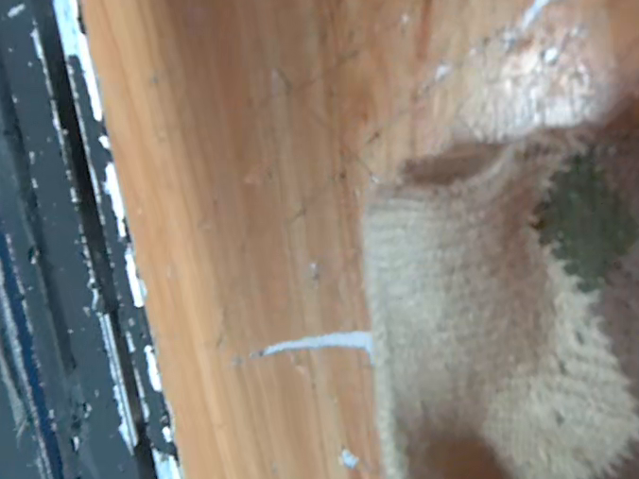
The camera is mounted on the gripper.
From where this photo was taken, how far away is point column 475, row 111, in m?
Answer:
0.088 m
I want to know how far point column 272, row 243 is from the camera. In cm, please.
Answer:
12.4 cm
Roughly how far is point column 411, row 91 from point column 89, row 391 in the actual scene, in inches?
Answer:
5.5 in
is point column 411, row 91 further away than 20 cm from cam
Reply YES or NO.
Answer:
NO
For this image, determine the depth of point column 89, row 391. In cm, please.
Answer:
19.6 cm
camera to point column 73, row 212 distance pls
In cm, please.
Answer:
17.9 cm
